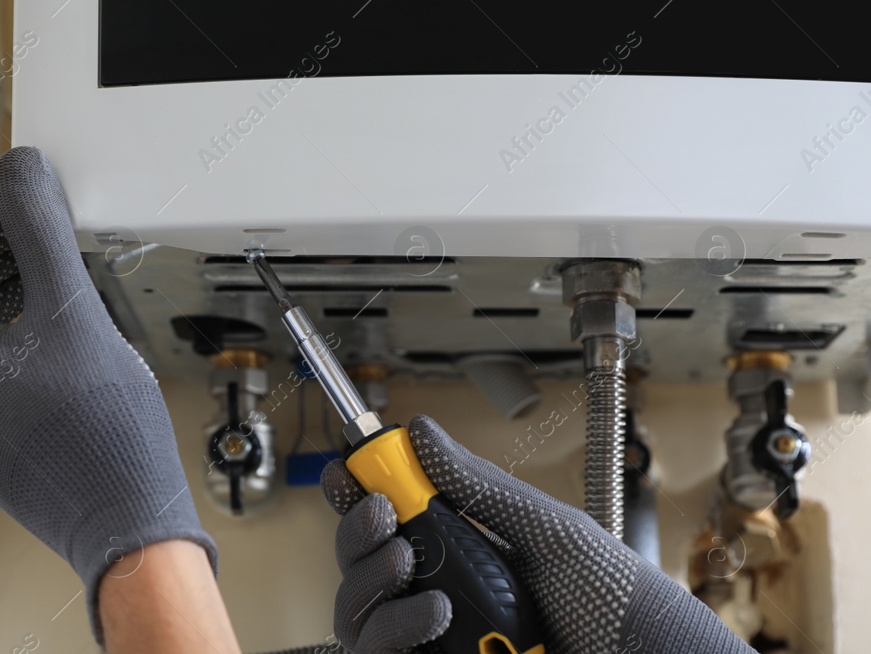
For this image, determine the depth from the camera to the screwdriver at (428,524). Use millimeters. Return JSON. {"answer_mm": 571}
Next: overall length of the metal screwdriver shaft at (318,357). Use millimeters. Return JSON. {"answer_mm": 104}
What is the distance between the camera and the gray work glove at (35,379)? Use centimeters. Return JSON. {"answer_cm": 54.6}
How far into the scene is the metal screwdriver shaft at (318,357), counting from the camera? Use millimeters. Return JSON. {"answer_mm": 594}
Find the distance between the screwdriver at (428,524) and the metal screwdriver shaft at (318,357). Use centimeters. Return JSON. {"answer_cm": 9.4}
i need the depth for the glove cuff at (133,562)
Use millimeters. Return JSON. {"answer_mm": 528}
